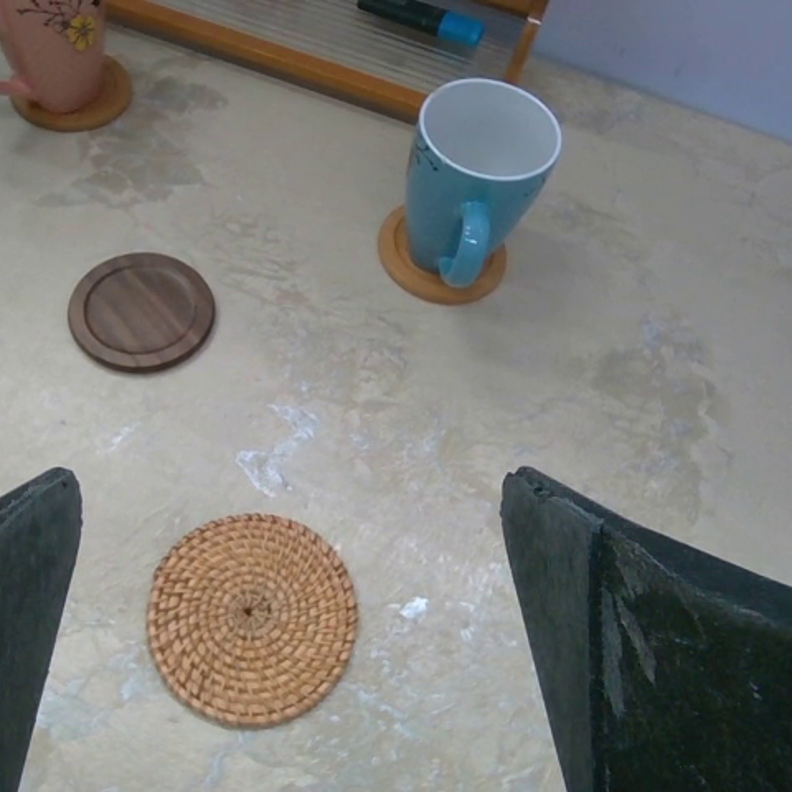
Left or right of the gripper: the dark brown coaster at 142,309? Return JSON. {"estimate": "left"}
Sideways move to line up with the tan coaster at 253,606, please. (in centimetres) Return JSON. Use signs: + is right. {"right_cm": -2}
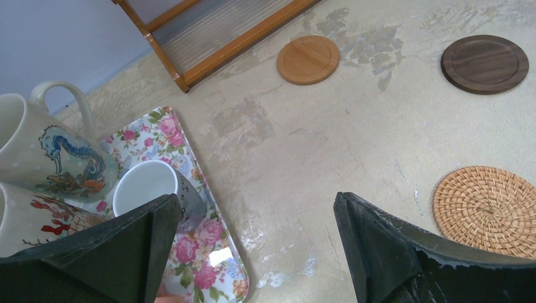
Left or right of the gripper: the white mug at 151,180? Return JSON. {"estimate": "left"}
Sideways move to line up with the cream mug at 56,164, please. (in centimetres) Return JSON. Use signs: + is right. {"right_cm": -23}
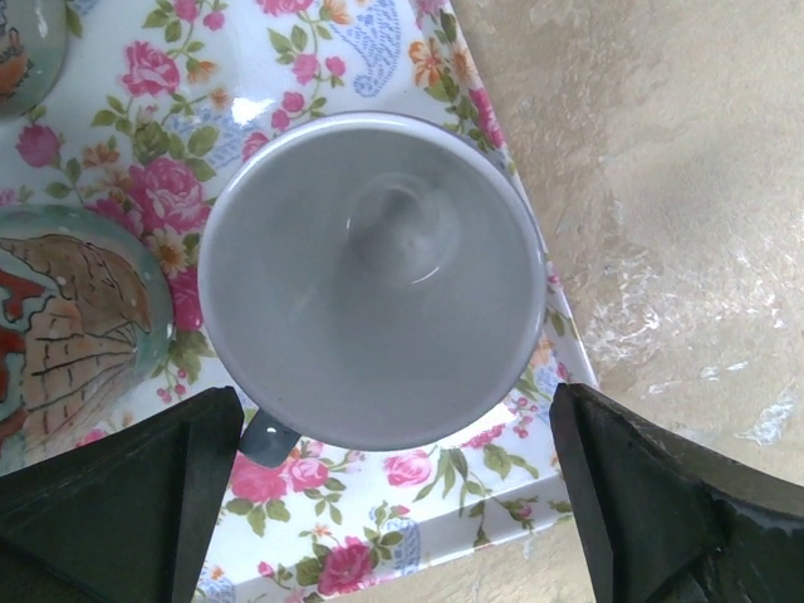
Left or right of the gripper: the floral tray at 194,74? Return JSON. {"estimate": "left"}
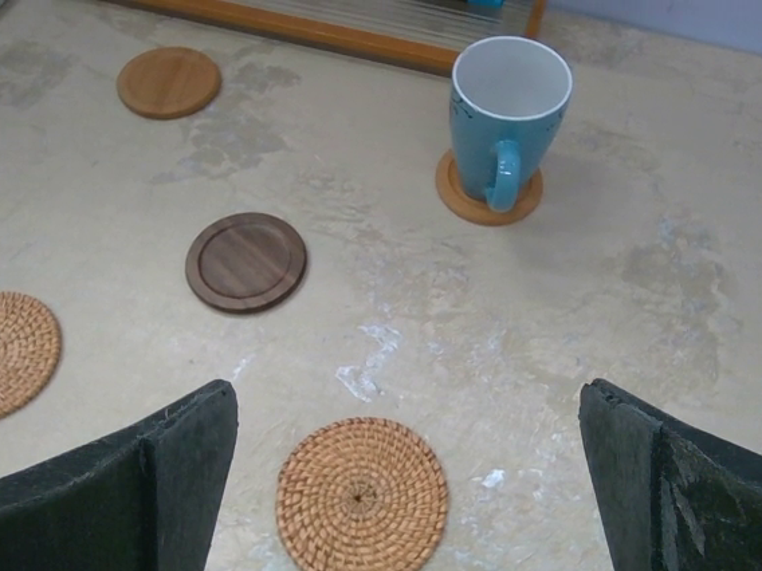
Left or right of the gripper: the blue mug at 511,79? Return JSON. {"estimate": "right"}
